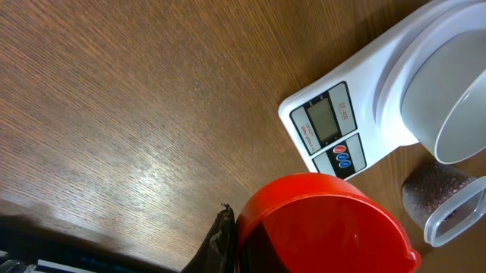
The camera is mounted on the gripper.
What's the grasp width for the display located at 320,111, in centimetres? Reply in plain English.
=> Side to side, the width of the display located at 320,111 is about 2.1 centimetres.
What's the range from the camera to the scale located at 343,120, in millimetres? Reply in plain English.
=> Along the camera's viewing axis, the scale located at 343,120 is 239 millimetres out.
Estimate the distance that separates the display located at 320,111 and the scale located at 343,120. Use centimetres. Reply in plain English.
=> Straight-line distance, the display located at 320,111 to the scale located at 343,120: 3.2 centimetres.
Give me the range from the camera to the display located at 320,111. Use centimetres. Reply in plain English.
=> From the viewpoint of this photo, the display located at 320,111 is 22.4 centimetres away.
